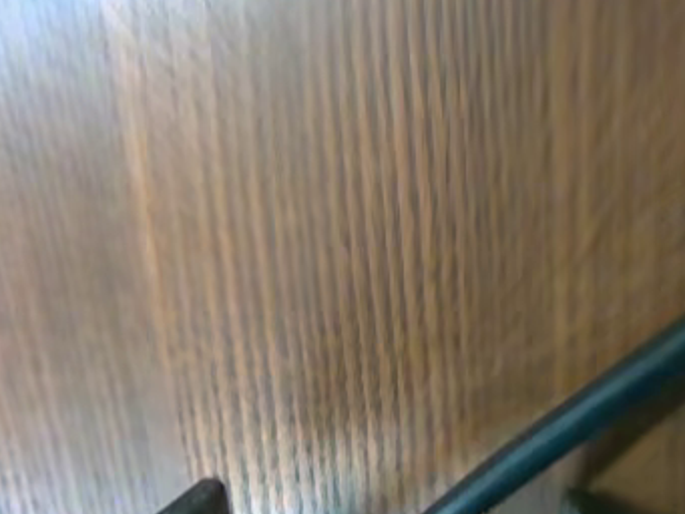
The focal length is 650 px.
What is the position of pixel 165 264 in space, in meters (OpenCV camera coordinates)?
(-0.030, 0.001, 0.117)

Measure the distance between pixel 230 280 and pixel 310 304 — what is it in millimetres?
15

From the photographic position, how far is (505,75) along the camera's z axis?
9.3 cm

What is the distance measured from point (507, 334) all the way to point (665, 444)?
0.028 metres

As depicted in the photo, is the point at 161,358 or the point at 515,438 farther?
the point at 161,358

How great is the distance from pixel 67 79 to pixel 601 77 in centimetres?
8.8

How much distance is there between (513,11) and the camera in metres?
0.091

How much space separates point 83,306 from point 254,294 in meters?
0.035

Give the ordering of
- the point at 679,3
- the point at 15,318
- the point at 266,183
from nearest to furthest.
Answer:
the point at 679,3, the point at 266,183, the point at 15,318

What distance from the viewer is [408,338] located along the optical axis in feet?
0.338

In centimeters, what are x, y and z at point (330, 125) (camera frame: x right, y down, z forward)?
(-0.2, -2.0, 10.3)

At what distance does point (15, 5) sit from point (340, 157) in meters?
0.064

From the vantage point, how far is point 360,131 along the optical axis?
3.98 inches

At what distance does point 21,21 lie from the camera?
11.9cm

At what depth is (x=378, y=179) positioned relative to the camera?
0.332 ft

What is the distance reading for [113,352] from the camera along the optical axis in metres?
0.124

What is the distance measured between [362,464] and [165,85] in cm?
7.1

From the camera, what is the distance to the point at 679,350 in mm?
84

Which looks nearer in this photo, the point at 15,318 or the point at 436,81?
the point at 436,81

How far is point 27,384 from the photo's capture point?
0.132m

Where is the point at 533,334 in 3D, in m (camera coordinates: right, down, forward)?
(0.029, 0.012, 0.096)

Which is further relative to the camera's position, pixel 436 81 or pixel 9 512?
pixel 9 512

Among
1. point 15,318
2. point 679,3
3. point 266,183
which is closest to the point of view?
point 679,3
